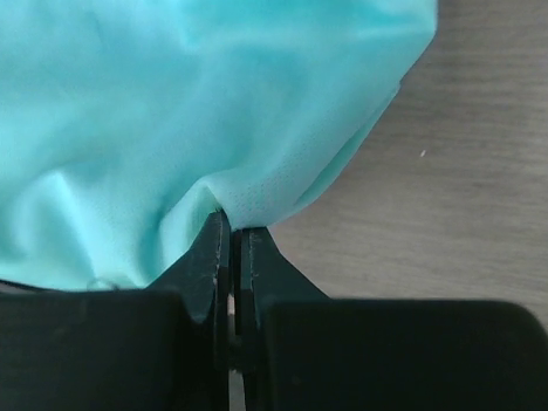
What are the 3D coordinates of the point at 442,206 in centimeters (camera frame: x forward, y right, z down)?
(21.6, 7.7, 0.0)

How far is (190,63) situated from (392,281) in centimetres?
14.5

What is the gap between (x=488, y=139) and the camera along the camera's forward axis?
20.0 cm

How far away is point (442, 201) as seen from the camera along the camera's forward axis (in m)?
0.215

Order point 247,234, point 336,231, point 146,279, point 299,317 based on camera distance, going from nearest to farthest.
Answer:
point 299,317 < point 247,234 < point 146,279 < point 336,231

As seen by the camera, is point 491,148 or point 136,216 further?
point 491,148

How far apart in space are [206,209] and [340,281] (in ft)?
0.397

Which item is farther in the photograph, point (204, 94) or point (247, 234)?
point (204, 94)

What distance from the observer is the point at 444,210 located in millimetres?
216

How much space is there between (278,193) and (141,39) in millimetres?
111

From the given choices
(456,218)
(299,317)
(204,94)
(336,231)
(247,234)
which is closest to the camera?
(299,317)

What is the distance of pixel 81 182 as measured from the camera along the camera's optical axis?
172 millimetres

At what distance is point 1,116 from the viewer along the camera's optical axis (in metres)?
0.193

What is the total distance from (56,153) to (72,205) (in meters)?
0.032

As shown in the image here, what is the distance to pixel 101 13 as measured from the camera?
20.3cm

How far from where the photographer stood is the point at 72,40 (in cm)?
20.2

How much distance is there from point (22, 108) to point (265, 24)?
0.113 metres

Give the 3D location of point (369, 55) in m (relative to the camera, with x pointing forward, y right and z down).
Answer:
(0.186, 0.039, -0.061)

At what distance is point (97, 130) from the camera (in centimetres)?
19.1

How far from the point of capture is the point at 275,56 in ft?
0.621

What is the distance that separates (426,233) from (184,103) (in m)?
0.128

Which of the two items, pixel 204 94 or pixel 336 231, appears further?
pixel 336 231

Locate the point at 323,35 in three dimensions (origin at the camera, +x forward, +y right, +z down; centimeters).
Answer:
(18.8, 2.1, -7.1)
